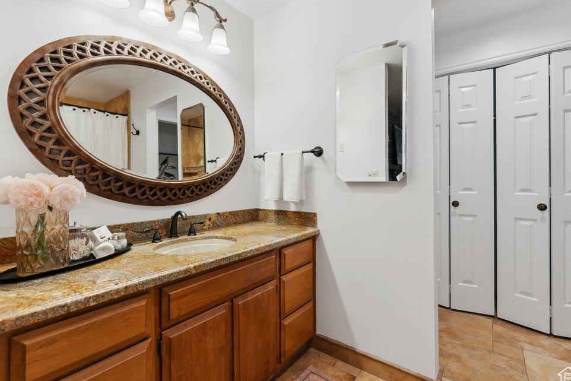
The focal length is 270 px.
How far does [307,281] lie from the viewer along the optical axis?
1848 millimetres

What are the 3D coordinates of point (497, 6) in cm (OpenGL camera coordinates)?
(165, 144, -217)

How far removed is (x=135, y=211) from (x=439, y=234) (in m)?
2.50

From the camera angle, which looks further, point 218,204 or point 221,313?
point 218,204

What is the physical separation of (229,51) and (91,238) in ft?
4.61

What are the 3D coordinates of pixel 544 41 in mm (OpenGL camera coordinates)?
(1953, 1127, -2105)

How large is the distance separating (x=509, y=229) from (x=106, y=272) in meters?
2.74

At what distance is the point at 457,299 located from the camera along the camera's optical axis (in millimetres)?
2465

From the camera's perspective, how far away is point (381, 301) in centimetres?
170

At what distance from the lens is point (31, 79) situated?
1.15m

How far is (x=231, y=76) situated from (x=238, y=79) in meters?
0.08

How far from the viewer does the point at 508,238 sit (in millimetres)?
2240

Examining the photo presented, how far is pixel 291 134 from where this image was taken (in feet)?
6.77

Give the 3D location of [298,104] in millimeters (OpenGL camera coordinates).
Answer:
(93, 641, -2031)

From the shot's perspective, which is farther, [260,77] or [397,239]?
[260,77]

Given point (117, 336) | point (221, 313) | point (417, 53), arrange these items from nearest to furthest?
point (117, 336) < point (221, 313) < point (417, 53)

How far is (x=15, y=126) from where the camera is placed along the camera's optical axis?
3.65 ft

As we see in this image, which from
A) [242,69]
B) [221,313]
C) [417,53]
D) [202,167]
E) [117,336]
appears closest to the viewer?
[117,336]

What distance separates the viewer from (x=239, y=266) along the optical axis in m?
1.33

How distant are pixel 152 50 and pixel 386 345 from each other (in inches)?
88.4

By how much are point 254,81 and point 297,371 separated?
2.16 m

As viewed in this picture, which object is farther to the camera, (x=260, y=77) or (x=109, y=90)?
(x=260, y=77)

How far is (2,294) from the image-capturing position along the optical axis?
790 millimetres
